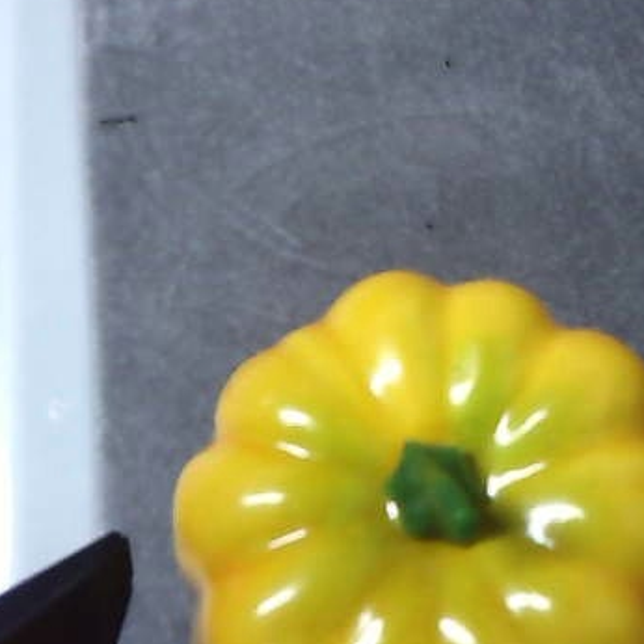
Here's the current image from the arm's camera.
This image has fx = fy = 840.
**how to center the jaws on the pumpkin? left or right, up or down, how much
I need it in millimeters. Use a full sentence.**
To aim the arm at the pumpkin, jog it 1 mm to the right and 10 mm up.

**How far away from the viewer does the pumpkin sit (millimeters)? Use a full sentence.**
From the look of it, the pumpkin is 110 mm from the camera.

